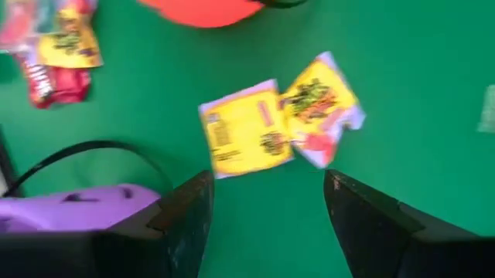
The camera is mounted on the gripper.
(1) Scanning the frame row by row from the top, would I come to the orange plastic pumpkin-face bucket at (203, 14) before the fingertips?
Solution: Yes.
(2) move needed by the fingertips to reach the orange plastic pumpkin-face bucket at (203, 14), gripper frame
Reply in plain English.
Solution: Along the gripper's own axes, the orange plastic pumpkin-face bucket at (203, 14) is offset from the fingertips by 4.9 centimetres left, 8.2 centimetres up and 15.5 centimetres forward.
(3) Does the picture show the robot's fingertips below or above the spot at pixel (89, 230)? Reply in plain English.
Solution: The robot's fingertips appear above the spot at pixel (89, 230) in the picture.
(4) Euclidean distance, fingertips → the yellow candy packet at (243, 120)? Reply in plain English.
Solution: Straight-line range from the fingertips to the yellow candy packet at (243, 120): 13.6 centimetres.
